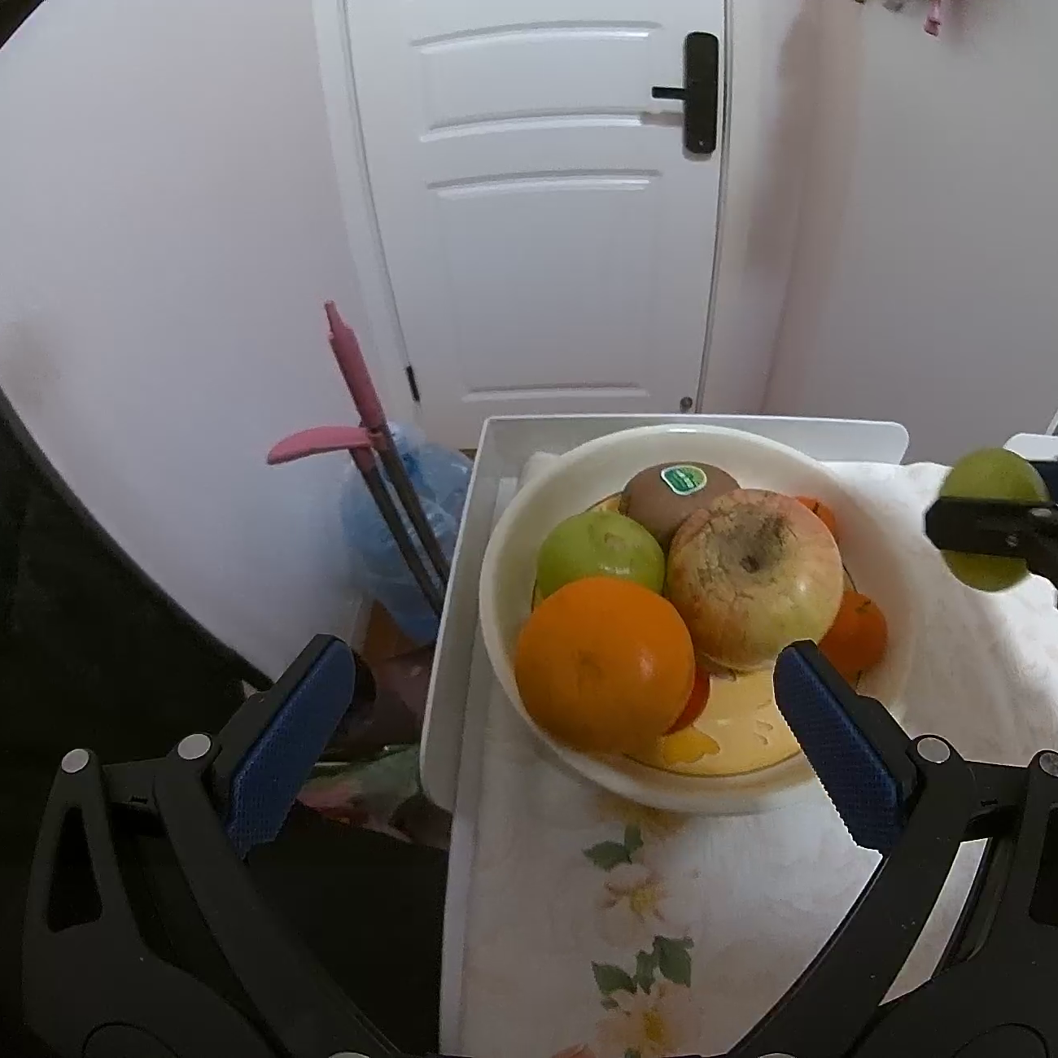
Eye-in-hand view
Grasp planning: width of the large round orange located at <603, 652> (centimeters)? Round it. about 6 cm
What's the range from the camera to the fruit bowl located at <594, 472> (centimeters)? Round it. about 26 cm
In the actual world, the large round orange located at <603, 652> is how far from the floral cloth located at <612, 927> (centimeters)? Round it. about 11 cm
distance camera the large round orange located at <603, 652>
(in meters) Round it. about 0.14 m
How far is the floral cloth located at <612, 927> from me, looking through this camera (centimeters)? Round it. about 13 cm
